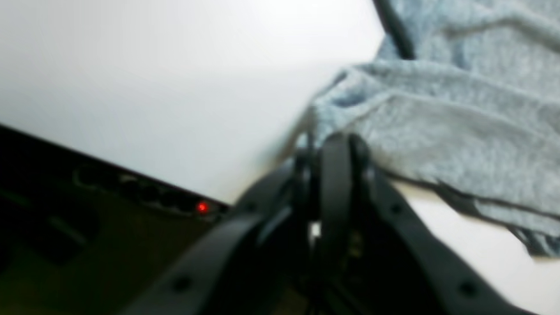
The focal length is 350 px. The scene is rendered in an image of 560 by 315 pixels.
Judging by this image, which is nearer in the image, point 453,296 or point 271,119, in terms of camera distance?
point 453,296

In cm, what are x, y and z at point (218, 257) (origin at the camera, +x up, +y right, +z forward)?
(-2.0, -1.2, 7.2)

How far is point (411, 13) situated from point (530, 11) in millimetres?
109

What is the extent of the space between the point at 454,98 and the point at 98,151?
0.199 metres

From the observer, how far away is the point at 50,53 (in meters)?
0.172

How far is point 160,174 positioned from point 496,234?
0.248m

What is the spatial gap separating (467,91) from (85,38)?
208 mm

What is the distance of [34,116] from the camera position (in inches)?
6.80

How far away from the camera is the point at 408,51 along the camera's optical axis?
20.8 cm

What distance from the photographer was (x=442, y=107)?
0.201 meters

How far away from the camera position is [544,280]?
27.7 centimetres

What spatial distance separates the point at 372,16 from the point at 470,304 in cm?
18.8

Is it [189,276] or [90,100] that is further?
[90,100]

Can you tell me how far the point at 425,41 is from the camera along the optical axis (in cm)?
20.6

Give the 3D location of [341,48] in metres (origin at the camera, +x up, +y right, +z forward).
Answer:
(0.063, 0.037, 0.204)

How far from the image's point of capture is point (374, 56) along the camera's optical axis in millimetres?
208

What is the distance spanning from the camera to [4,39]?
16.8 cm

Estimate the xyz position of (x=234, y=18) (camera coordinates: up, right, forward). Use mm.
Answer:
(72, -23, 189)

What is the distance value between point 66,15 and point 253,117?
9.4cm

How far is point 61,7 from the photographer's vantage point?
0.172 meters
